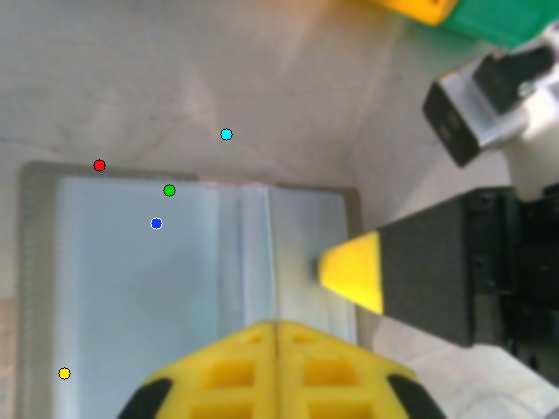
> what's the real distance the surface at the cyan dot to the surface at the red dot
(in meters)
about 0.057 m
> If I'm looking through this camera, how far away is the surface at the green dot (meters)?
about 0.146 m
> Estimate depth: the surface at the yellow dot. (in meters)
about 0.121 m
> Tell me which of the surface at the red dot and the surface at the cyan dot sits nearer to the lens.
the surface at the red dot
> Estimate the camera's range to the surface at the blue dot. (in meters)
about 0.142 m
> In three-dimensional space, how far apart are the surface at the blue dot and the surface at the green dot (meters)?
about 0.015 m
